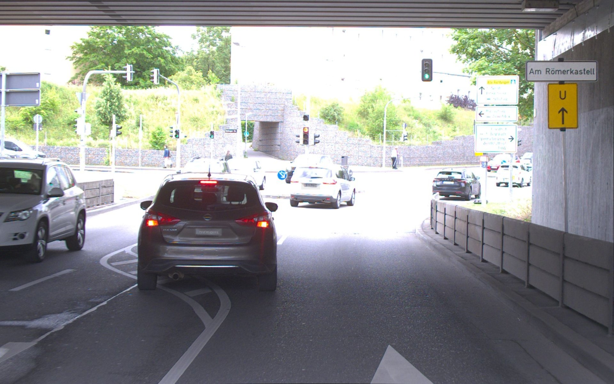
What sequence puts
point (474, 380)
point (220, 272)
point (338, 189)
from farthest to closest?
point (338, 189)
point (220, 272)
point (474, 380)

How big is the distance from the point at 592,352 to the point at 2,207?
11.2m

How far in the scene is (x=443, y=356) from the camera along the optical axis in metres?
9.38

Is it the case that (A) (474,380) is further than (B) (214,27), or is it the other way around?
(B) (214,27)

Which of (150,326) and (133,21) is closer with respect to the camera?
(150,326)

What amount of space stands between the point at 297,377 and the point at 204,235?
15.5 ft

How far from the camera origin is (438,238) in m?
25.1

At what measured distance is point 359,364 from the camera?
888 cm

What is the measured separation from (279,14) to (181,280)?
38.3 feet

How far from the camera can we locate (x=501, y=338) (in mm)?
10531

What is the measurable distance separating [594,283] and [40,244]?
10.0m

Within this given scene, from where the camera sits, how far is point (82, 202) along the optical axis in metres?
19.6

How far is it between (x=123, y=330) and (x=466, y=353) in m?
3.37

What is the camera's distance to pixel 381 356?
9393mm

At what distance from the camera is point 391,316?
1208cm

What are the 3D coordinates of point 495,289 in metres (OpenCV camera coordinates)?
(2.54, 1.34, 14.61)

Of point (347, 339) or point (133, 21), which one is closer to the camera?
point (347, 339)

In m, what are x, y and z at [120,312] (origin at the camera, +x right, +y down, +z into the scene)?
(-2.02, 1.35, 11.98)

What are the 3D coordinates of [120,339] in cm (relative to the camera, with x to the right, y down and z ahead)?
(-169, 138, 1006)

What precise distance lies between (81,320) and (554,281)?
213 inches

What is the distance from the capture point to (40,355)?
9.15m

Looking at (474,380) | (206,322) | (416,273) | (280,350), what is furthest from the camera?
(416,273)

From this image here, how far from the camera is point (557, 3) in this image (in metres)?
21.5
